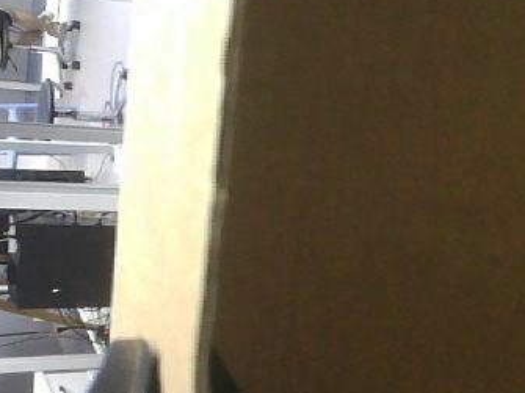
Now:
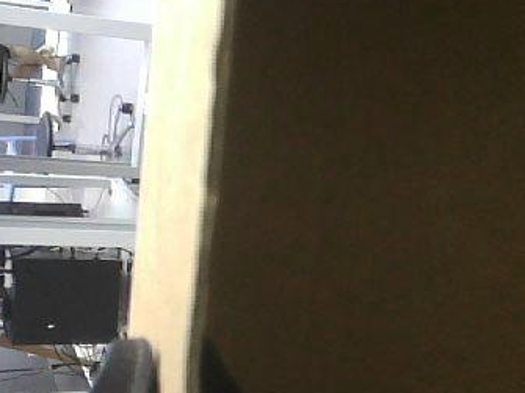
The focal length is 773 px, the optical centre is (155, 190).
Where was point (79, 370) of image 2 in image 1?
[83, 333]
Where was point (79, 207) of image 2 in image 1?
[81, 174]
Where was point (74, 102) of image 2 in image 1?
[75, 69]
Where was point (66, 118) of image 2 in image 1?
[68, 85]
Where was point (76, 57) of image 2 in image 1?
[76, 23]
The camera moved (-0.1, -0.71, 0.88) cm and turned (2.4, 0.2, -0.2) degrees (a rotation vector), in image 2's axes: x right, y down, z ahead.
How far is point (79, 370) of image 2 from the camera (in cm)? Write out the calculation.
Same point in image 1: (83, 333)
Lens distortion: small
Corrected for the turn = (83, 333) rotated by (-2.4, -0.2, 0.2) degrees = (79, 367)
Disparity in y = 367 - 370 = -3 px, too small to triangulate
Depth: about 359.5 cm
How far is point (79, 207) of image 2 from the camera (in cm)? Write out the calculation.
Same point in image 1: (81, 174)
Lens distortion: small
Corrected for the turn = (81, 174) rotated by (-2.4, -0.2, 0.2) degrees = (78, 206)
Disparity in x = 78 - 79 = -1 px, too small to triangulate
Depth: about 372.2 cm
